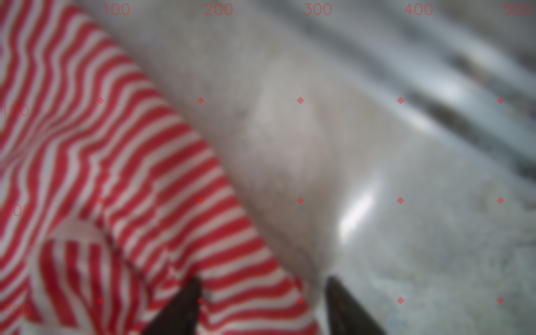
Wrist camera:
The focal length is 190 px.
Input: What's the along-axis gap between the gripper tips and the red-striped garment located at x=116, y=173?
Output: 1.8 centimeters more.
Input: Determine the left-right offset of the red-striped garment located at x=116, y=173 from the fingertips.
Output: It's 6.5 centimeters to the left.
